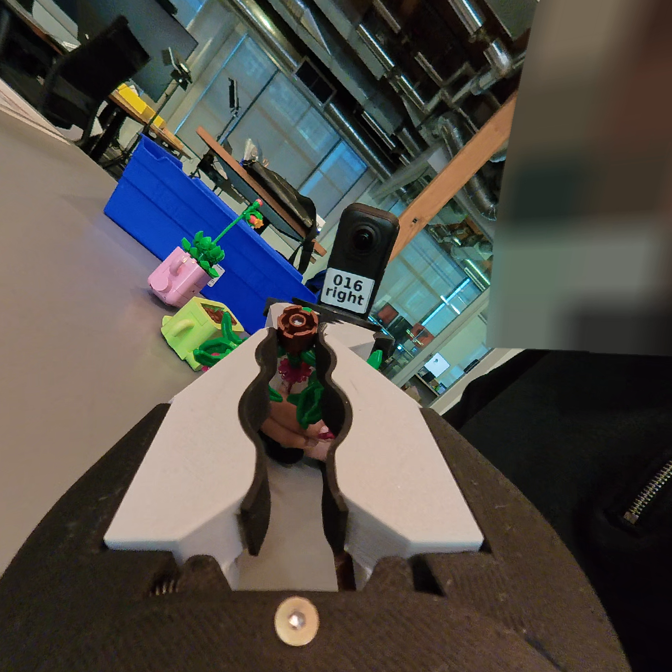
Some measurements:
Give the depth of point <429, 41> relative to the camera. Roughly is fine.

399 centimeters

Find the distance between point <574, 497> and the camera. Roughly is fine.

24 centimeters

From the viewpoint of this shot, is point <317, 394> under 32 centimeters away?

Yes

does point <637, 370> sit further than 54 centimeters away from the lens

No

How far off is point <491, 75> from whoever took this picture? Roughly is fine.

293 centimeters

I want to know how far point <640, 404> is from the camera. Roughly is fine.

26 centimeters

